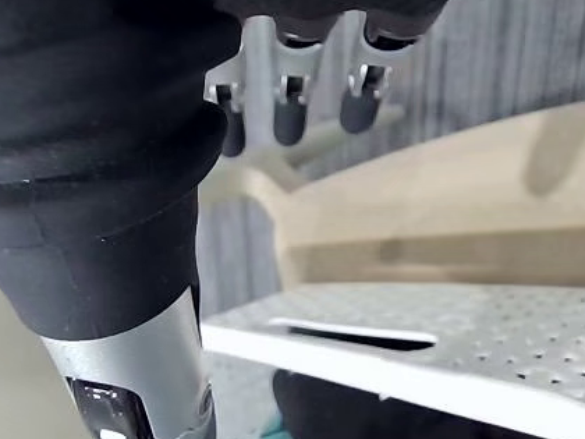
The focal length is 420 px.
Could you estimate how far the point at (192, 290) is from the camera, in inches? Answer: 3.4 inches
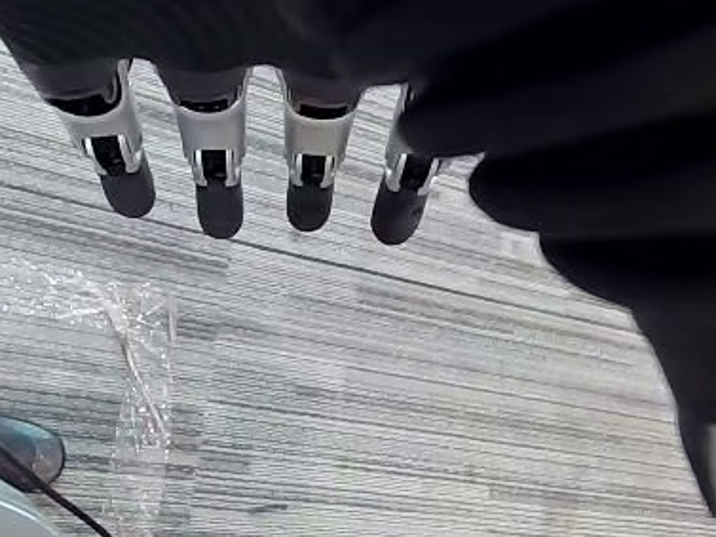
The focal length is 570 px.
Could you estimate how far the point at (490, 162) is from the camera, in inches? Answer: 2.4 inches
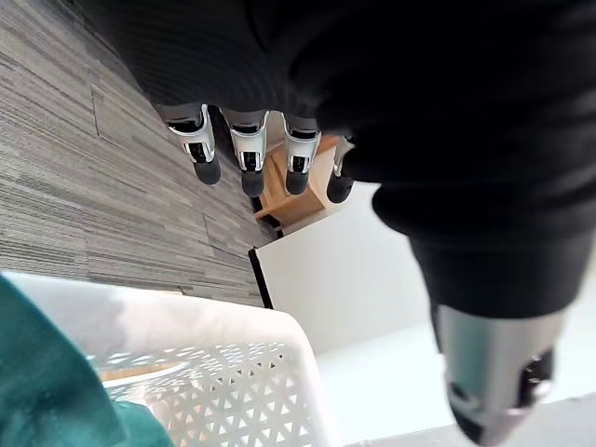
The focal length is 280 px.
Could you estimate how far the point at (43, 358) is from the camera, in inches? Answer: 2.5 inches
